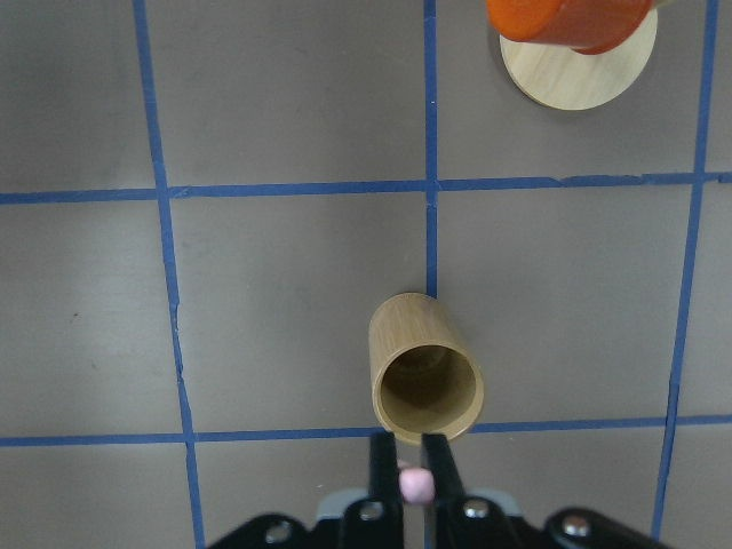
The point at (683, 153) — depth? 46.6 centimetres.
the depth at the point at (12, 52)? 43.7 centimetres.
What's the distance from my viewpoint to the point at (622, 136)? 46.2 centimetres.
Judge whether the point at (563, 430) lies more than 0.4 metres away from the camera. Yes.
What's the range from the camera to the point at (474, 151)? 46.3 centimetres.
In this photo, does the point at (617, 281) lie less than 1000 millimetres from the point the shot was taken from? Yes.
